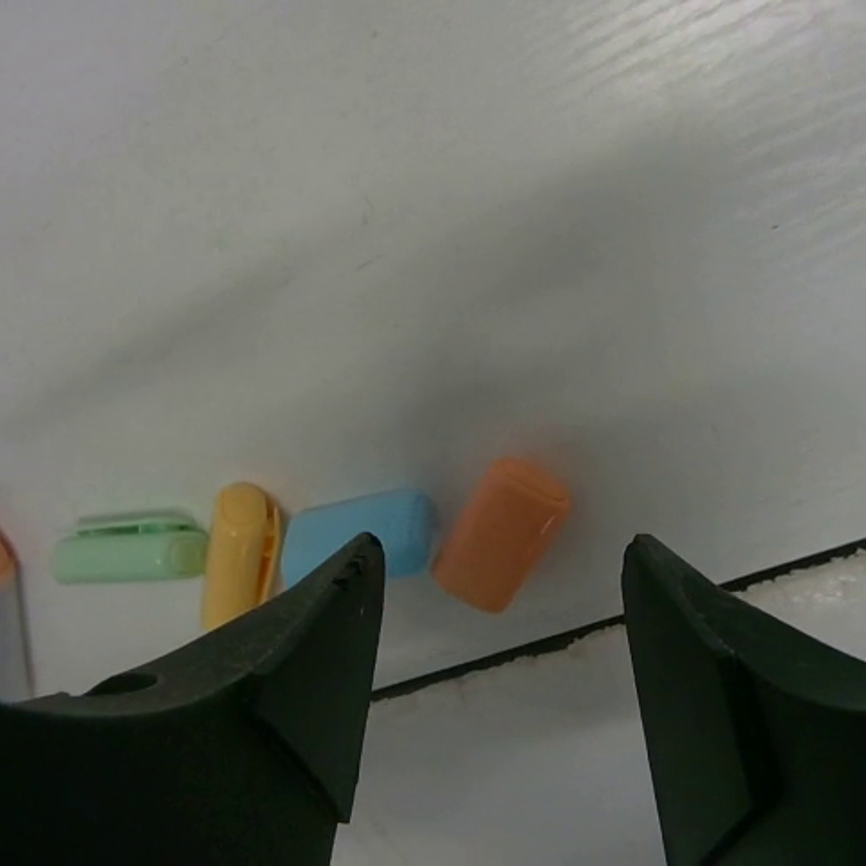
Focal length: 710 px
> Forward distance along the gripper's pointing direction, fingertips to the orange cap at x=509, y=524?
approx. 22 mm
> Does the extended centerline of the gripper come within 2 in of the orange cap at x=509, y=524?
yep
